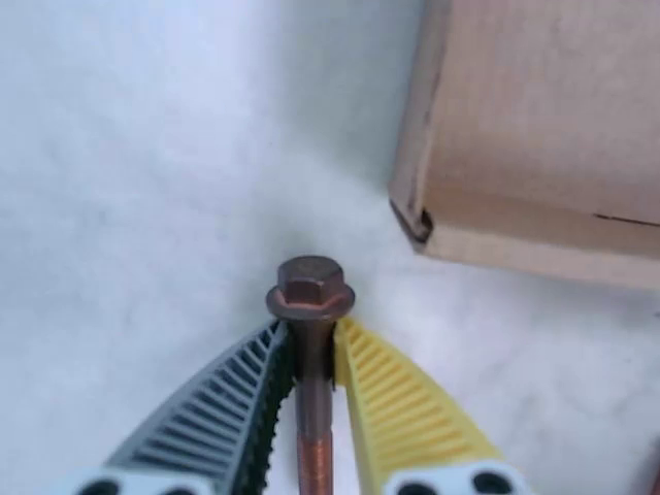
the copper bolt at (310, 292) distance from lens: 4 in.
depth to the spot at (472, 204): 4 in.
the spot at (255, 70) z-depth: 4 in.
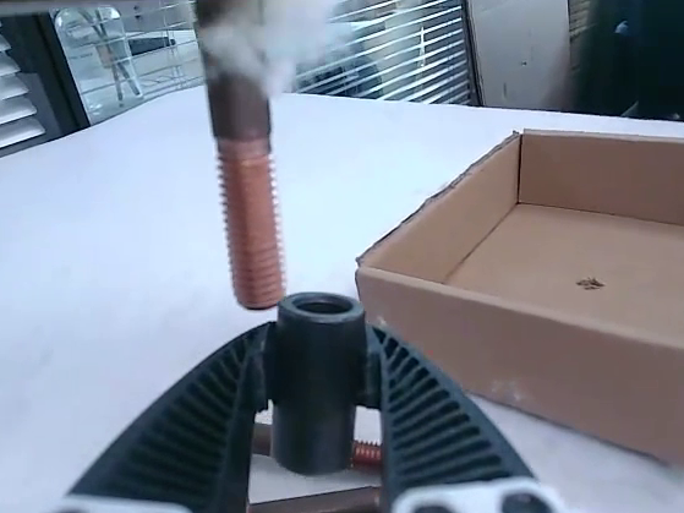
the black sleeve at (317, 383) distance from lens: 5 in.
depth to the box at (521, 323): 7 in.
the spot at (535, 502) z-depth: 3 in.
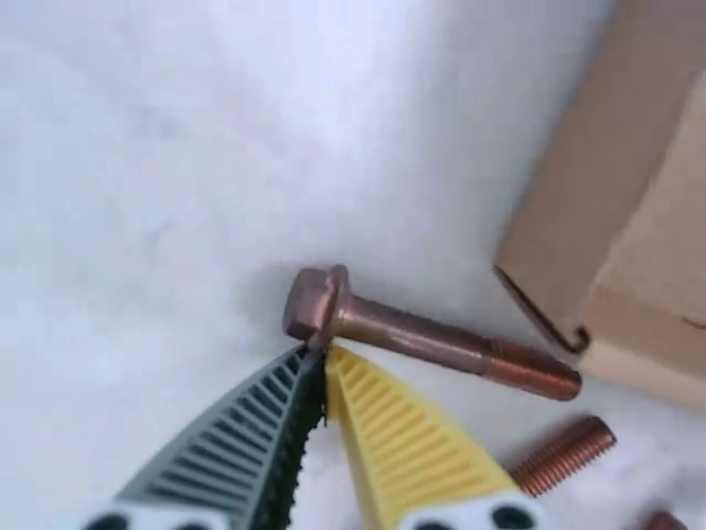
the box at (617, 210) distance from lens: 3 in.
depth to the bolt at (425, 336): 5 in.
the spot at (494, 384) z-depth: 5 in.
